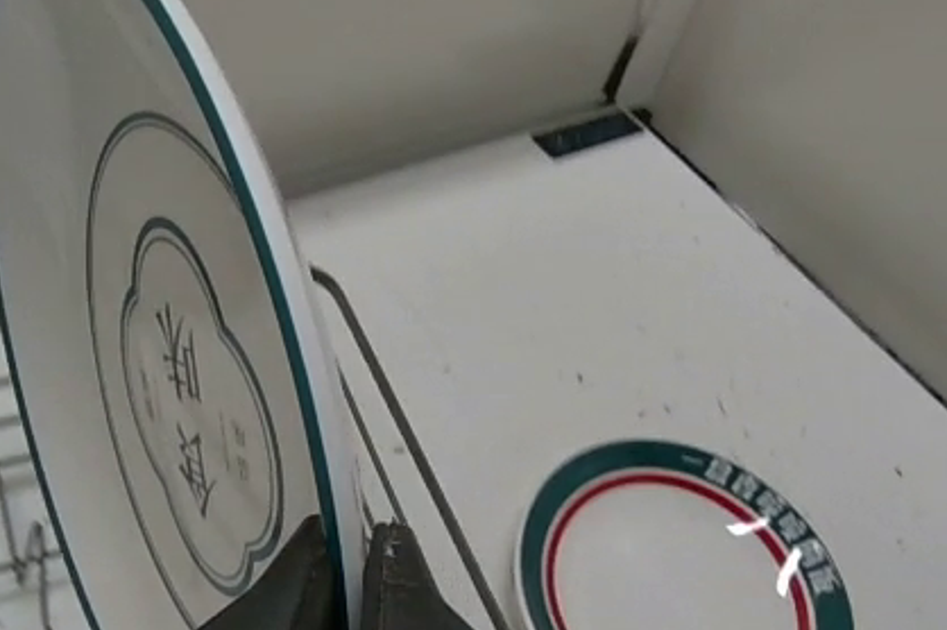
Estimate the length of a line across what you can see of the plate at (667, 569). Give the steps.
True size: about 19.4 cm
Edges: (517, 556), (839, 570)
Size in pixels = sqrt((839 - 517)^2 + (570 - 556)^2) = 322 px
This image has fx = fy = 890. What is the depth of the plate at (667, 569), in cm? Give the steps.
Distance = focal length * true size / size in pixels = 890 * 19.4 / 322 = 53.6 cm
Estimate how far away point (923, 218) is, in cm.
68.4
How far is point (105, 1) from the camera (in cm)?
16.6
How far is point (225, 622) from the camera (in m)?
0.10
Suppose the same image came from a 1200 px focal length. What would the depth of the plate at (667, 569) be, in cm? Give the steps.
Distance = focal length * true size / size in pixels = 1200 * 19.4 / 322 = 72.3 cm
